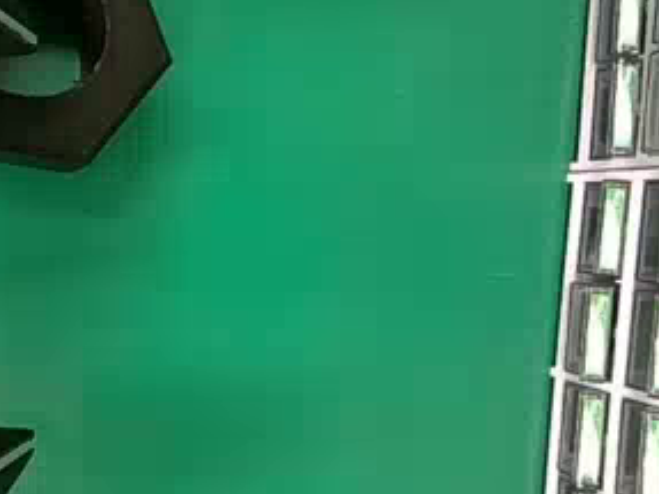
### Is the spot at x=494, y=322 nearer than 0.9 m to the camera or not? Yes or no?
Yes.

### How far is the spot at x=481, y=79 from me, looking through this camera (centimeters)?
38.0 cm.

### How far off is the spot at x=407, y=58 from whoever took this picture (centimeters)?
35.1 cm.

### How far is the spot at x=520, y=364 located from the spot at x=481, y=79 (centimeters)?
22.5 cm.

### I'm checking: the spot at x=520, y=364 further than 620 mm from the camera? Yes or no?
No.

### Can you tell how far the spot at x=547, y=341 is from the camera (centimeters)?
42.6 cm.

